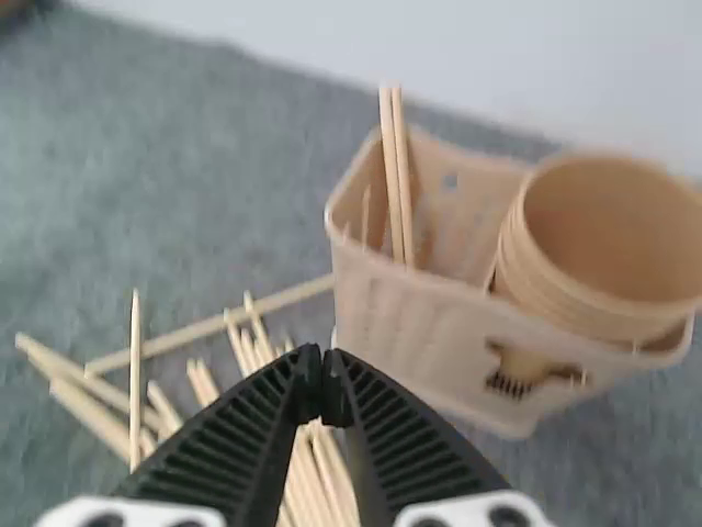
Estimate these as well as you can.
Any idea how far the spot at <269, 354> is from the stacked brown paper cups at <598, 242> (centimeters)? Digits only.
21.0

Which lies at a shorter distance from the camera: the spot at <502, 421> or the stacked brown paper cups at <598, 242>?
stacked brown paper cups at <598, 242>

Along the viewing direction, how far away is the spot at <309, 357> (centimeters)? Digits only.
12.0

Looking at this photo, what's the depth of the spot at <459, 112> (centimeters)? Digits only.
45.8

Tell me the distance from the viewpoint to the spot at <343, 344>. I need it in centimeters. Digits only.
31.8

